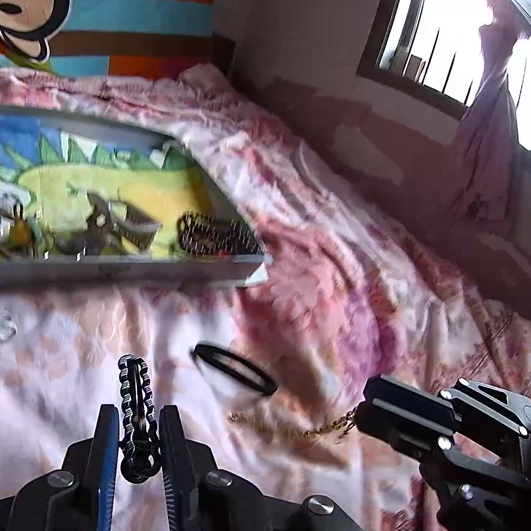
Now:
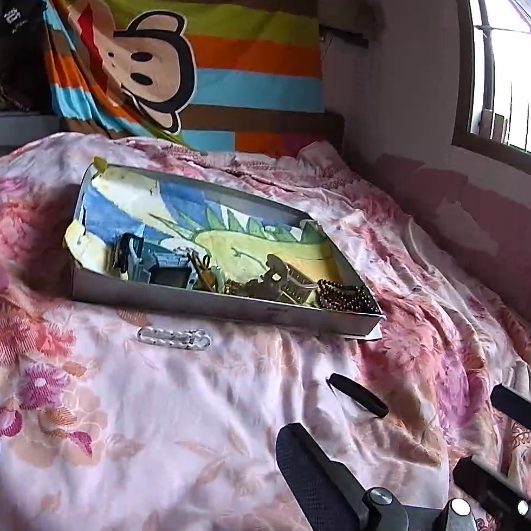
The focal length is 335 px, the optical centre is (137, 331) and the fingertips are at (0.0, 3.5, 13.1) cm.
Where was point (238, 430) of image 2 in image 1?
[54, 462]
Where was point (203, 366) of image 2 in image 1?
[4, 371]
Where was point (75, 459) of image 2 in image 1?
out of view
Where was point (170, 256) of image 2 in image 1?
out of view
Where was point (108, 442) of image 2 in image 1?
out of view
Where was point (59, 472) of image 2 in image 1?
out of view
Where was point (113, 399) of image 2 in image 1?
out of view
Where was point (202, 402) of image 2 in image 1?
[2, 427]
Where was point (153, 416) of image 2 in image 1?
out of view
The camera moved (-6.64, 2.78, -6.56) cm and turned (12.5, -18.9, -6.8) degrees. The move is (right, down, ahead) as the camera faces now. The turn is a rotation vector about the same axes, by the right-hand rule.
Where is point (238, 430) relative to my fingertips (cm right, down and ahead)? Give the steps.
In image 1: (54, 462)
Lens distortion: significant, but it mostly cancels in the depth
Without the rotation = (54, 462) rotated by (-12.5, 18.9, 6.8) degrees = (143, 544)
Shift in y = 544 - 430 = 114 px
Pixels from centre = 544 - 331 = 213 px
Depth = (focal length * move down - pixels from centre * move ahead) / shift = (335 * 2.78 - 213 * (-6.56)) / 114 = (931.3 - (-1397.28)) / 114 = 2328.58 / 114 = 20.4 cm
Right of the camera: about 6.5 cm
Down from the camera: about 6.5 cm
From the fingertips = (right, down, depth) - fingertips = (6.5, 6.5, 20.4) - (0.0, 3.5, 13.1) = (6.5, 3.0, 7.3) cm
Would closing now pinch that exact spot? no
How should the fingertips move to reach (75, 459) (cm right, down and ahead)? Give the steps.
In image 1: out of view, so can't triangulate
Depth: about 16.5 cm
Right of the camera: about -3.3 cm
Down from the camera: about 6.8 cm
From the fingertips = (right, down, depth) - fingertips = (-3.3, 6.8, 16.5) - (0.0, 3.5, 13.1) = (-3.3, 3.3, 3.4) cm
Would closing now pinch that exact spot? no
